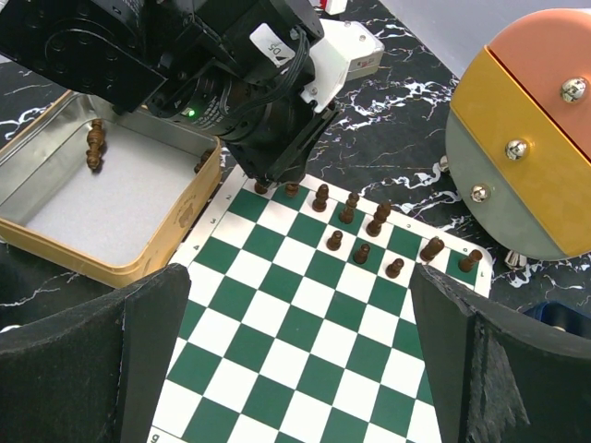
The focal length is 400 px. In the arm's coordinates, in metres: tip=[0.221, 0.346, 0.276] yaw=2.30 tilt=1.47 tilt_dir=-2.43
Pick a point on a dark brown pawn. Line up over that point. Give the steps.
Dark brown pawn: at (468, 262)
Going straight down, the gripper lands at: (264, 404)
Gap right in the image ~ 0.224 m
Gap up in the image ~ 0.154 m
Image right, in the arm's axes = (cos(yaw), sin(yaw)) = (cos(2.30), sin(2.30)) = (-0.666, 0.746)
Image up, in the arm's axes = (-sin(yaw), cos(yaw)) = (-0.746, -0.666)
Move = gap right * image right + gap up * image up = 0.224 * (-0.666, 0.746) + 0.154 * (-0.746, -0.666) = (-0.264, 0.065) m
Target = tip + move = (0.221, 0.346) + (-0.264, 0.065) = (-0.043, 0.411) m
Length of the move = sqrt((-0.264)**2 + 0.065**2) = 0.272 m
Lined up already (within 0.02 m)? 0.272 >= 0.02, so no
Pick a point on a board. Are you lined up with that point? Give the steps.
Board: at (296, 366)
Going straight down, the gripper lands at: (264, 404)
Gap right in the image ~ 0.029 m
Gap up in the image ~ 0.034 m
Image right, in the arm's axes = (cos(yaw), sin(yaw)) = (cos(2.30), sin(2.30)) = (-0.666, 0.746)
Image up, in the arm's axes = (-sin(yaw), cos(yaw)) = (-0.746, -0.666)
Move = gap right * image right + gap up * image up = 0.029 * (-0.666, 0.746) + 0.034 * (-0.746, -0.666) = (-0.045, -0.001) m
Target = tip + move = (0.221, 0.346) + (-0.045, -0.001) = (0.176, 0.345) m
Length of the move = sqrt((-0.045)**2 + (-0.001)**2) = 0.045 m
Lined up (within 0.02 m)? 0.045 >= 0.02, so no
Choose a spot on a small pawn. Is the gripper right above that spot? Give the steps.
Small pawn: at (362, 254)
Going straight down, the gripper lands at: (264, 404)
Gap right in the image ~ 0.096 m
Gap up in the image ~ 0.151 m
Image right, in the arm's axes = (cos(yaw), sin(yaw)) = (cos(2.30), sin(2.30)) = (-0.666, 0.746)
Image up, in the arm's axes = (-sin(yaw), cos(yaw)) = (-0.746, -0.666)
Move = gap right * image right + gap up * image up = 0.096 * (-0.666, 0.746) + 0.151 * (-0.746, -0.666) = (-0.177, -0.029) m
Target = tip + move = (0.221, 0.346) + (-0.177, -0.029) = (0.044, 0.317) m
Length of the move = sqrt((-0.177)**2 + (-0.029)**2) = 0.179 m
Lined up (within 0.02 m)? 0.179 >= 0.02, so no
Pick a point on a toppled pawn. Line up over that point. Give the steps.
Toppled pawn: at (436, 245)
Going straight down, the gripper lands at: (264, 404)
Gap right in the image ~ 0.177 m
Gap up in the image ~ 0.160 m
Image right, in the arm's axes = (cos(yaw), sin(yaw)) = (cos(2.30), sin(2.30)) = (-0.666, 0.746)
Image up, in the arm's axes = (-sin(yaw), cos(yaw)) = (-0.746, -0.666)
Move = gap right * image right + gap up * image up = 0.177 * (-0.666, 0.746) + 0.160 * (-0.746, -0.666) = (-0.237, 0.025) m
Target = tip + move = (0.221, 0.346) + (-0.237, 0.025) = (-0.016, 0.371) m
Length of the move = sqrt((-0.237)**2 + 0.025**2) = 0.238 m
Lined up already (within 0.02 m)? 0.238 >= 0.02, so no
